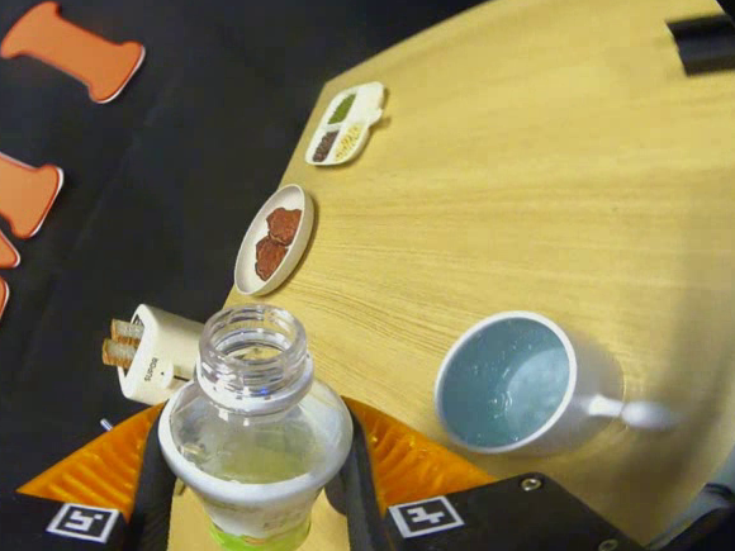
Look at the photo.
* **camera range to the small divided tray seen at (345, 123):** 65.6 cm
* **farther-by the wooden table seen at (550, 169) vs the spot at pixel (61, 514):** 29.9 cm
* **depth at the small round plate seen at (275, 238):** 65.2 cm
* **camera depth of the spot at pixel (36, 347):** 56.9 cm
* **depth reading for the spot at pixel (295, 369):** 10.2 cm
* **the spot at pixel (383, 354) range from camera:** 41.7 cm
